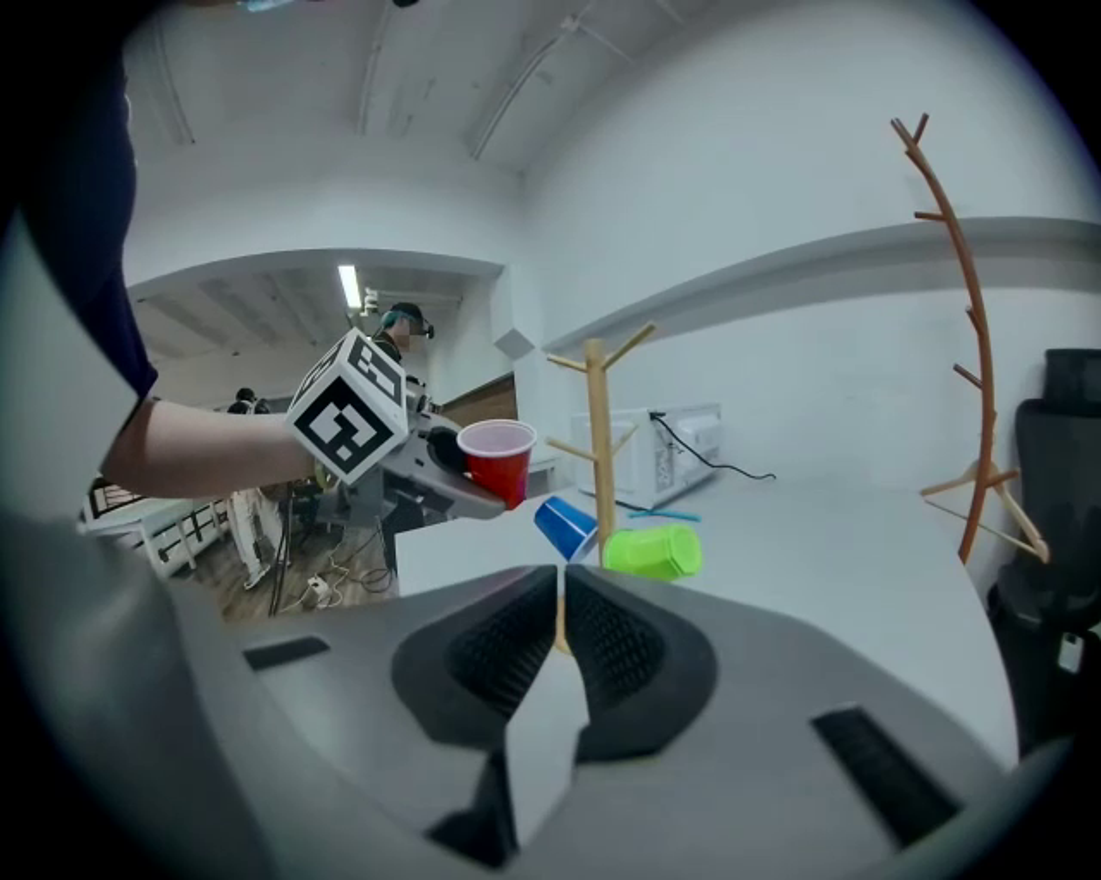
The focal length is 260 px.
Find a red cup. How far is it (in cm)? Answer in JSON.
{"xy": [494, 444], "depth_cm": 26.2}
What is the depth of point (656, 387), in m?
1.195
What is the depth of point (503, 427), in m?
0.261
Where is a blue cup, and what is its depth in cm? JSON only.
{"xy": [568, 526], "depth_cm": 29.9}
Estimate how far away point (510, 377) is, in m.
2.486
